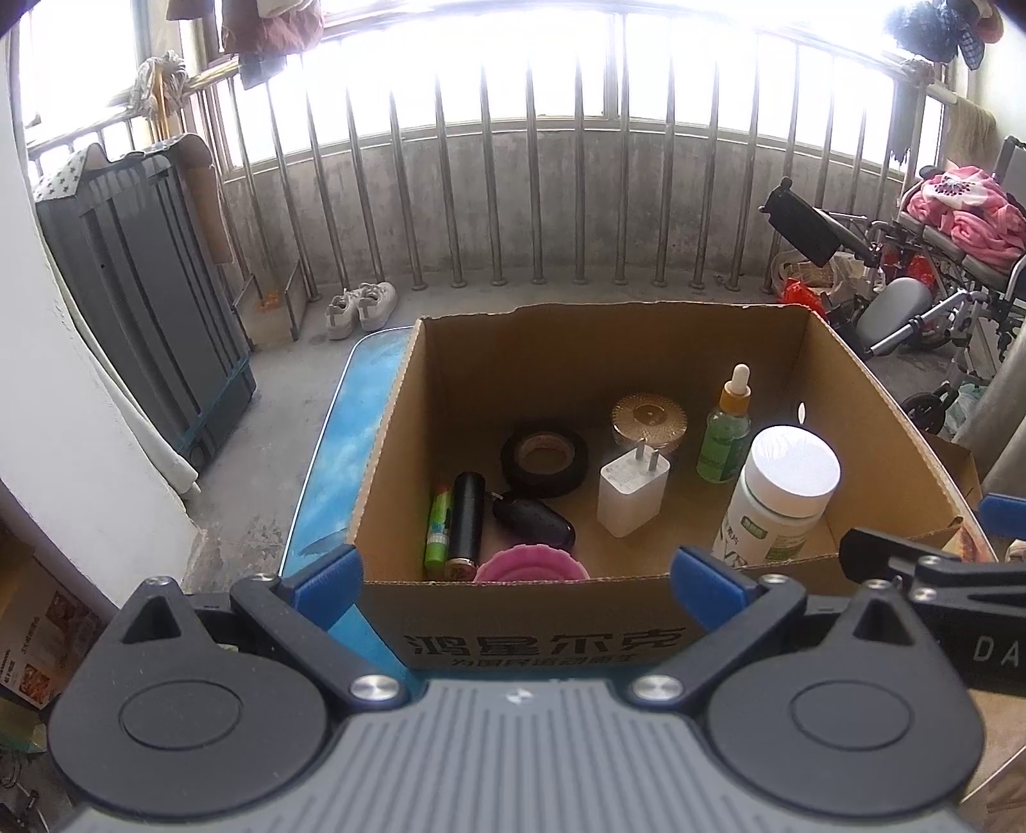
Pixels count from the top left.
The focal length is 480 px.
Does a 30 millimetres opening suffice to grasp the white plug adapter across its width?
no
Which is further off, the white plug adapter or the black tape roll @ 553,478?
black tape roll
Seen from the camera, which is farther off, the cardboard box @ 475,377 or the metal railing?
metal railing
